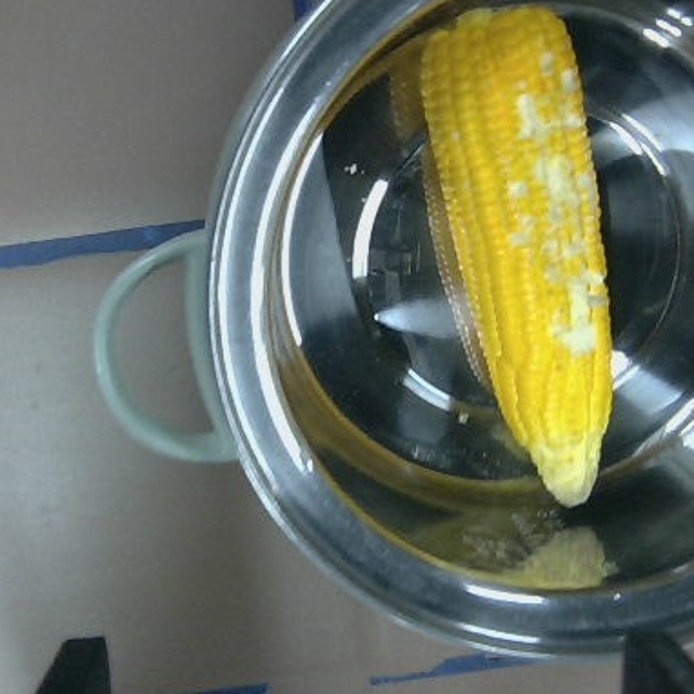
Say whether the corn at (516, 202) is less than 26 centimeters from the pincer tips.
Yes.
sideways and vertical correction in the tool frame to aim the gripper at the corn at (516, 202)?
5.8 centimeters right; 9.2 centimeters up.
